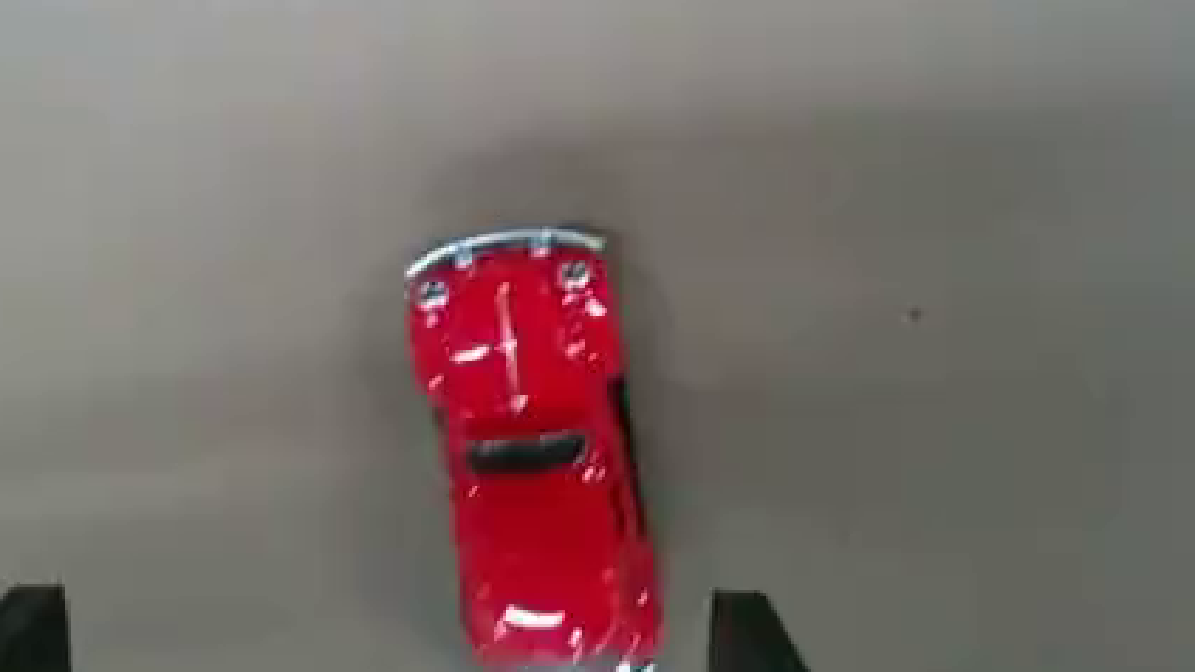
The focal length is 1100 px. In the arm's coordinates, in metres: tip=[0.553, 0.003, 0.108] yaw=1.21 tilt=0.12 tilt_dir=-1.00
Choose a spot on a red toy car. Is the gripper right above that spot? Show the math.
Red toy car: at (535, 478)
Spot straight below the gripper: (451, 400)
Offset right in the picture ~ 0.018 m
Offset up in the picture ~ -0.014 m
Picture right, in the arm's axes = (cos(yaw), sin(yaw)) = (cos(1.21), sin(1.21)) = (0.353, 0.936)
Picture up, in the arm's axes = (-sin(yaw), cos(yaw)) = (-0.936, 0.353)
Move = offset right * picture right + offset up * picture up = 0.018 * (0.353, 0.936) + (-0.014) * (-0.936, 0.353) = (0.019, 0.012) m
Goal = tip + move = (0.553, 0.003) + (0.019, 0.012) = (0.572, 0.015) m
Length of the move = sqrt(0.019**2 + 0.012**2) = 0.022 m
Lined up (within 0.02 m)? 0.022 >= 0.02, so no
